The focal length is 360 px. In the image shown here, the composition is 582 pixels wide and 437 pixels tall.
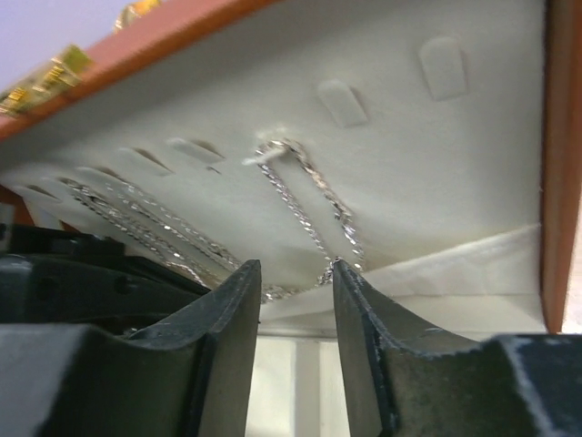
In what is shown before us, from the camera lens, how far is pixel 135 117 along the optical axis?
0.111 metres

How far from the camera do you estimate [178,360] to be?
0.050 m

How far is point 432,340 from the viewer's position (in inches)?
2.70

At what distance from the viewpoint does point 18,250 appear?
14.4 centimetres

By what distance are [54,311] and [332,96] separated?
0.114 m

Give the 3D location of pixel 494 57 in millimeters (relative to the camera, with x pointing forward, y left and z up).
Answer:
(77, -43, 36)

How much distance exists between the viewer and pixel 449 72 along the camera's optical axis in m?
0.082

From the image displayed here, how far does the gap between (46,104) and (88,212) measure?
0.314ft

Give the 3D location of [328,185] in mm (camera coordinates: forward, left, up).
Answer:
(125, -11, 14)

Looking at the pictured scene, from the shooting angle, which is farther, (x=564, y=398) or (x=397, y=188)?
(x=397, y=188)

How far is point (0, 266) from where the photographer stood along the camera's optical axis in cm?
10.9

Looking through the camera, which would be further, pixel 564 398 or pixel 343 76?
pixel 343 76

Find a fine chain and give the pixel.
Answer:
[304, 218]

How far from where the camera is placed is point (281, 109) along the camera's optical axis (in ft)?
0.325

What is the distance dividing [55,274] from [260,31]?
0.103 metres

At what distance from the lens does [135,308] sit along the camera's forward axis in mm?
150

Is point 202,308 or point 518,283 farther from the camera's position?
point 518,283

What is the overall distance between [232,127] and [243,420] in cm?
8.8
